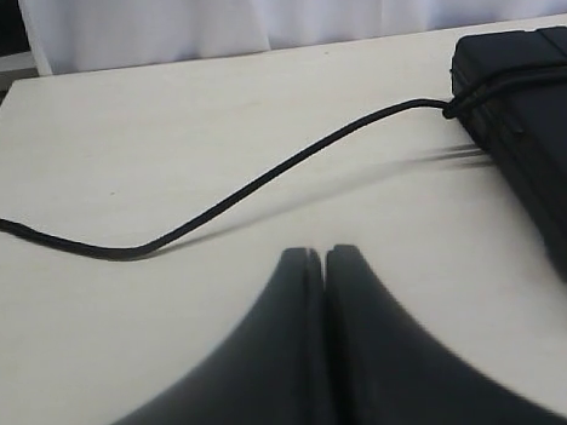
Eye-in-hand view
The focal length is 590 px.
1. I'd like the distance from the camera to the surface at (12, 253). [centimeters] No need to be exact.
43cm
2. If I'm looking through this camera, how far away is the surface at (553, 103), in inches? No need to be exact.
16in
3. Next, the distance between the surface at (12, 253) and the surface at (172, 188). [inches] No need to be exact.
5in
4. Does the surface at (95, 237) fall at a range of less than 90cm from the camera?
Yes
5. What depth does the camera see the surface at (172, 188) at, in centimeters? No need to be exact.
48cm
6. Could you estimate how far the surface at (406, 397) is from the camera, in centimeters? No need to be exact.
6cm
